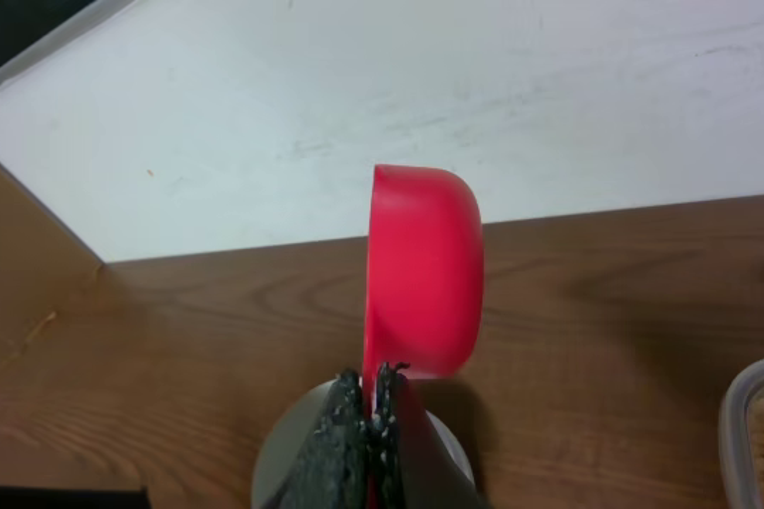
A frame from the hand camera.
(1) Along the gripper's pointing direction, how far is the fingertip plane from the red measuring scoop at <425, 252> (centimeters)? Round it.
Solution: In the gripper's forward direction, the gap from the tips to the red measuring scoop at <425, 252> measures 2 centimeters.
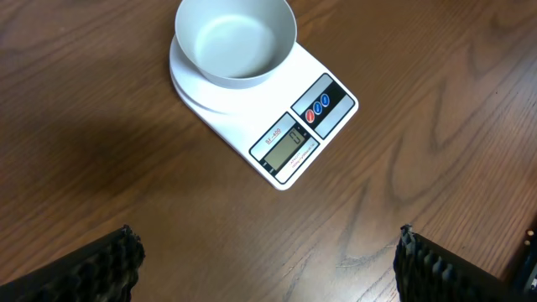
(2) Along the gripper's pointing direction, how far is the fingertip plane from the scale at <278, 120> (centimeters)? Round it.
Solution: In the gripper's forward direction, the gap from the tips to the scale at <278, 120> measures 23 centimeters.
